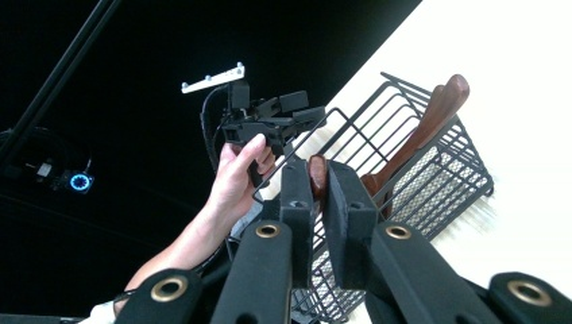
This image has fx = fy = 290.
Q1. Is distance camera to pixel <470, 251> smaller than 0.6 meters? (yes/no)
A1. yes

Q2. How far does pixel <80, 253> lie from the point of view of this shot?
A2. 101.8 centimeters

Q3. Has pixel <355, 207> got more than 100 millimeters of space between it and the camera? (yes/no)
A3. no

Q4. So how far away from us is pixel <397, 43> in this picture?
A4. 46.9 centimeters

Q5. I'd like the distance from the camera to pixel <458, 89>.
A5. 15.2 centimeters

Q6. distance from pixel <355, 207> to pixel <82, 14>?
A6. 96.2 centimeters

